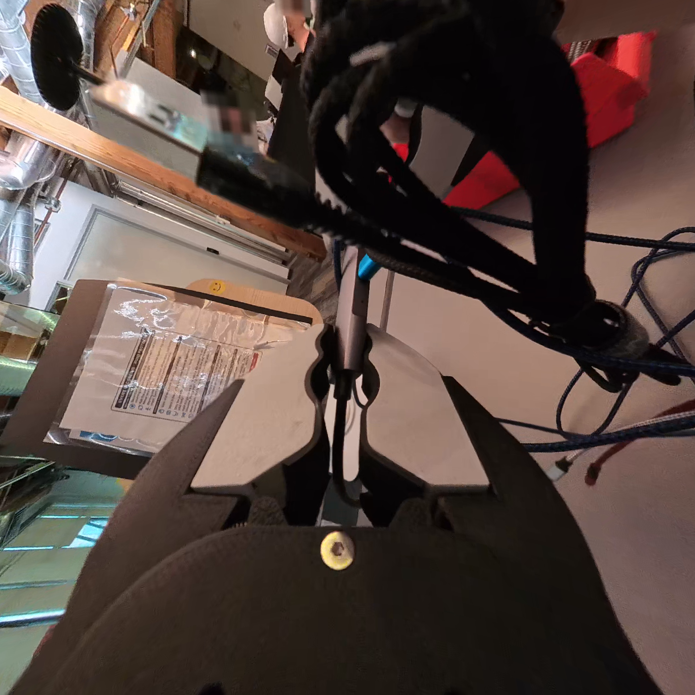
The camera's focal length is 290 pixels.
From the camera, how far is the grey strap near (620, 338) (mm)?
84 millimetres
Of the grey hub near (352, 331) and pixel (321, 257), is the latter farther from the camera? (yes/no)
Yes
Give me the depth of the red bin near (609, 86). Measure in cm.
24.6 centimetres
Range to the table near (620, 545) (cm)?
21.1 centimetres
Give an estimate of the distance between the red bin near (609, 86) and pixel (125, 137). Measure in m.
4.674 metres
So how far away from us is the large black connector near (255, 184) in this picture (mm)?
55 millimetres
